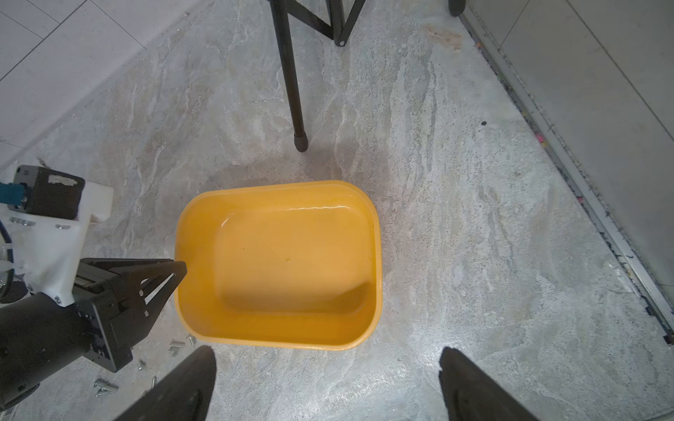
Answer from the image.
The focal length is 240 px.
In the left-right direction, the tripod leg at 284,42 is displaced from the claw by 0.04 meters left.
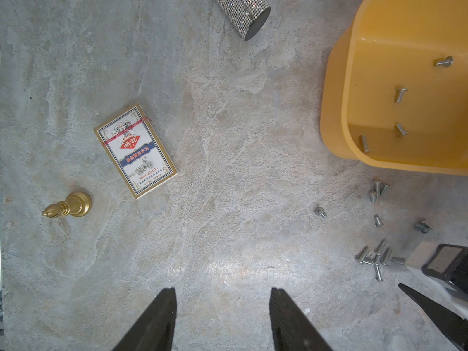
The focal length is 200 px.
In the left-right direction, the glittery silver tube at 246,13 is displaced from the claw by 0.02 meters right.
